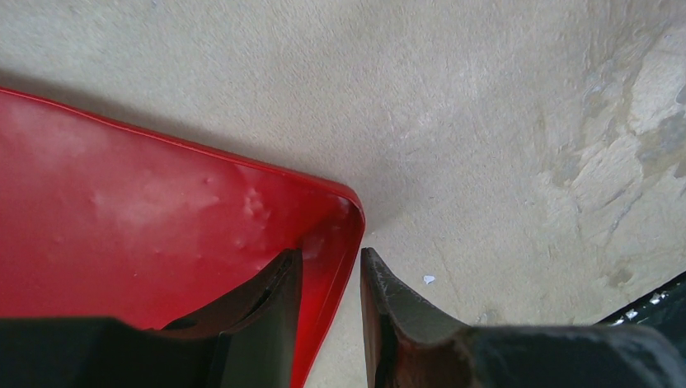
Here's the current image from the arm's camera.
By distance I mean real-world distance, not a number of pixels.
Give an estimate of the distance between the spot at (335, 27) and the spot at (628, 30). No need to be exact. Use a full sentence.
Going straight from the spot at (335, 27) to the spot at (628, 30) covers 11 cm.
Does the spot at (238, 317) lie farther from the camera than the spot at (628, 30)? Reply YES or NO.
NO.
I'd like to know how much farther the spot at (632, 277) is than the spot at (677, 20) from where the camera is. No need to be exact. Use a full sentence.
The offset in depth of the spot at (632, 277) relative to the spot at (677, 20) is 5 cm.
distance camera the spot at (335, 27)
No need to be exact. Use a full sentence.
The camera is separated from the spot at (335, 27) by 12 cm.
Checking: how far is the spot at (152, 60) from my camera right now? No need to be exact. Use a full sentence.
Along the camera's viewing axis, the spot at (152, 60) is 12 cm out.
